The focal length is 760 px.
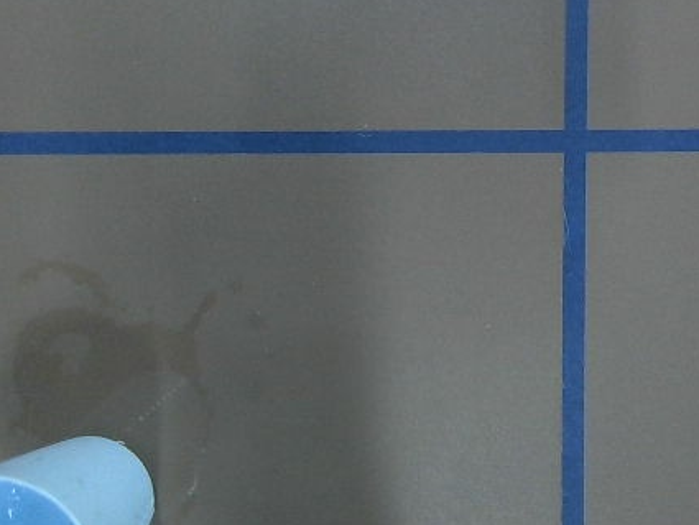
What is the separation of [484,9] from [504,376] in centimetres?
16.4

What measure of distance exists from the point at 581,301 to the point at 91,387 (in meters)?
0.225

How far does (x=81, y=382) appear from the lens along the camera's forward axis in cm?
35.9

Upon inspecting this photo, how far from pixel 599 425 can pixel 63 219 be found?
0.258 metres

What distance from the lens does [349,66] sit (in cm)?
33.5

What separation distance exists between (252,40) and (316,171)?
6.5cm

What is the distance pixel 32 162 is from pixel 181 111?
2.81 inches

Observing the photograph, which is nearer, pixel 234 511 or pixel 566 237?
pixel 566 237

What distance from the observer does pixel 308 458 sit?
13.84 inches

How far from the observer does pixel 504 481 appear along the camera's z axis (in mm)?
344

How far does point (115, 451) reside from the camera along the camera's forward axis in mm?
346

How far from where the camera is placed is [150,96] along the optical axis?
0.345 m

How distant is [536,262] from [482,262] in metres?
0.024

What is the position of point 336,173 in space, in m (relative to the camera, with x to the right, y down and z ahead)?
(-0.006, -0.040, 0.340)

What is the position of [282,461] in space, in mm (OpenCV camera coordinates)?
(-30, 90, 353)

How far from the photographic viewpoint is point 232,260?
348mm

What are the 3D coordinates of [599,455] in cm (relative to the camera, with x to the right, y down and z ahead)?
(11.3, 8.7, 33.8)

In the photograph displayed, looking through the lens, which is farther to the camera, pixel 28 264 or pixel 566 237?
pixel 28 264

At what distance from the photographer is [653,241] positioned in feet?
1.076

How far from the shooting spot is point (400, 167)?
13.25 inches
